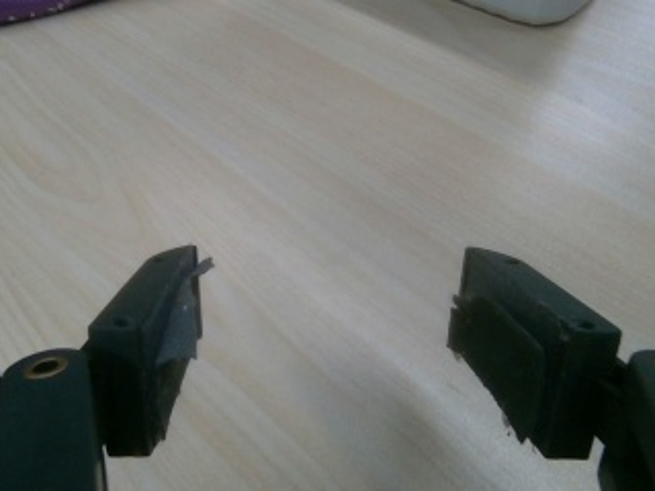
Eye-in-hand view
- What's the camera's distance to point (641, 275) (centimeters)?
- ~15.5 centimeters
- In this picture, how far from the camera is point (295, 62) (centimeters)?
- ~21.6 centimeters
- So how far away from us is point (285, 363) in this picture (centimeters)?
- ~13.9 centimeters
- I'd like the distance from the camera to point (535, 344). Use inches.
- ~3.0 inches
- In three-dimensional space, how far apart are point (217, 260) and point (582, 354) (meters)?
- ~0.118 meters
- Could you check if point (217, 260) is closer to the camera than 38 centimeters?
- yes
